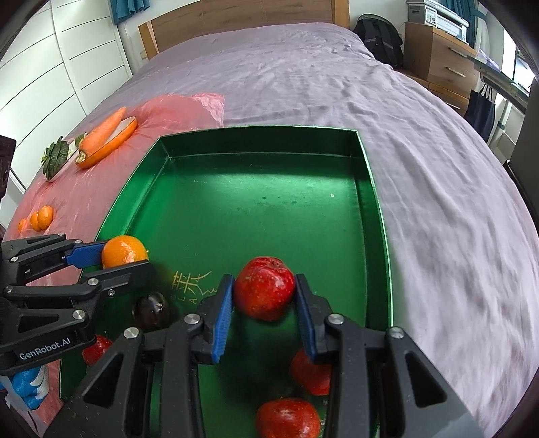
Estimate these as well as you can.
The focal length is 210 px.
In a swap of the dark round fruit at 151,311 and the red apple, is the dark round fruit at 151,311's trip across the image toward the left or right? Right
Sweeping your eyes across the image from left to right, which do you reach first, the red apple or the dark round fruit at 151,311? The dark round fruit
